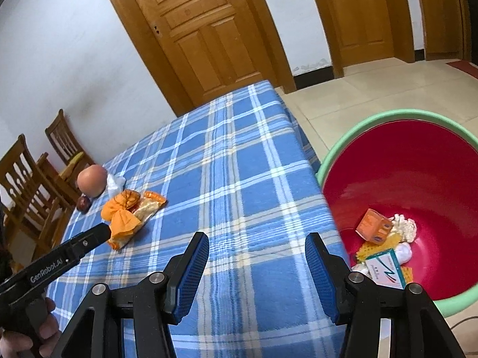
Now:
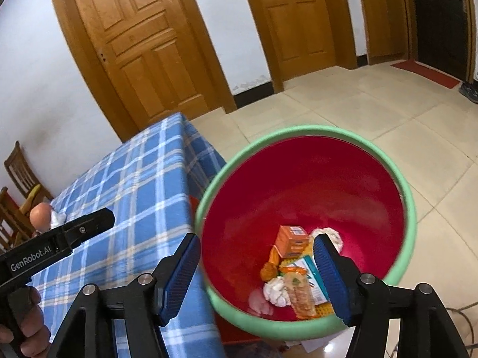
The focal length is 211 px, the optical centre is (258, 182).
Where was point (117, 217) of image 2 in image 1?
[209, 182]
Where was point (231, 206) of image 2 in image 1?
[339, 181]
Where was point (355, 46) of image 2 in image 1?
[413, 39]
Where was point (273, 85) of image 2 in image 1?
[333, 70]
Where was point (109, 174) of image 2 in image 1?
[186, 136]
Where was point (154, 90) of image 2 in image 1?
[211, 65]
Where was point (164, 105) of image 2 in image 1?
[220, 80]
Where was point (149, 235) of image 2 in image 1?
[267, 205]
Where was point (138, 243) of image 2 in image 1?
[251, 214]
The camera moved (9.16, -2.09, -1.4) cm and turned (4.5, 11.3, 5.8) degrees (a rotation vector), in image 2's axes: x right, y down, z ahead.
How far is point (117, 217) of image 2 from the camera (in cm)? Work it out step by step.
Same point in image 1: (209, 182)
Lens distortion: too large to triangulate
Depth ≈ 23.9 cm
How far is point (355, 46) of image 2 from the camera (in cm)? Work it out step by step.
Same point in image 1: (413, 39)
Lens distortion: too large to triangulate
Depth ≈ 159.0 cm
